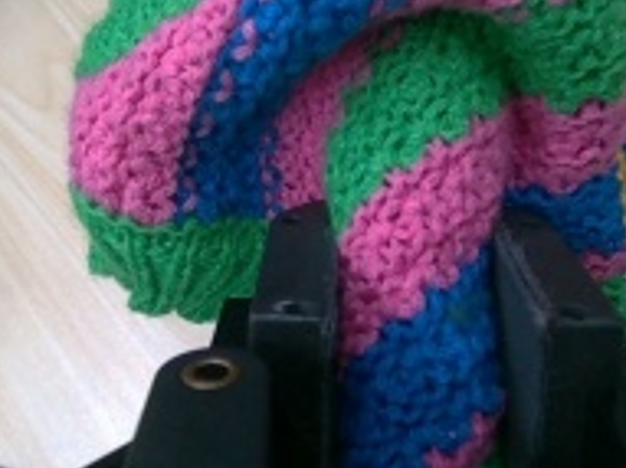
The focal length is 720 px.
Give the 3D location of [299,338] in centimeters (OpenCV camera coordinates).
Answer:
(-0.1, 1.0, 7.1)

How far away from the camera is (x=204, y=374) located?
7.1 centimetres

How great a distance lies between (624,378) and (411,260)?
0.085 ft

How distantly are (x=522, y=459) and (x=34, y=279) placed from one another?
219 millimetres

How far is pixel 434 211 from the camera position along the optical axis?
0.083m

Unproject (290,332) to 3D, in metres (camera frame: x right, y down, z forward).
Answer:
(-0.002, 0.010, 0.071)

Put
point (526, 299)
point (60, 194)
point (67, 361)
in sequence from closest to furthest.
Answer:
1. point (526, 299)
2. point (67, 361)
3. point (60, 194)

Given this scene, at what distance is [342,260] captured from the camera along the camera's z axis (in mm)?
87

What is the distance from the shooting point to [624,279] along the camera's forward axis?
0.321ft

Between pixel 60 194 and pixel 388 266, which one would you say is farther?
pixel 60 194

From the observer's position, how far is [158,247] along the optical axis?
0.097m

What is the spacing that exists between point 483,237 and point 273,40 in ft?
0.112

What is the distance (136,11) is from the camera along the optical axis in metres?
0.089

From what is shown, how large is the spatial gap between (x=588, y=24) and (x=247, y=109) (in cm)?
4.1

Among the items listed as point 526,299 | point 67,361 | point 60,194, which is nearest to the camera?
point 526,299

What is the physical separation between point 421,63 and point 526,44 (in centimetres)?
1.3

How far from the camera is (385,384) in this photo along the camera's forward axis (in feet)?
0.268

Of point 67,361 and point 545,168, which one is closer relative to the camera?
point 545,168

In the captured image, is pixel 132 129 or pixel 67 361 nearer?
pixel 132 129

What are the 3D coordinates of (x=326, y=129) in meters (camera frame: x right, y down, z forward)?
(0.002, -0.014, 0.092)

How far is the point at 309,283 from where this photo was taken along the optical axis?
0.077 metres

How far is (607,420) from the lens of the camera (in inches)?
2.80
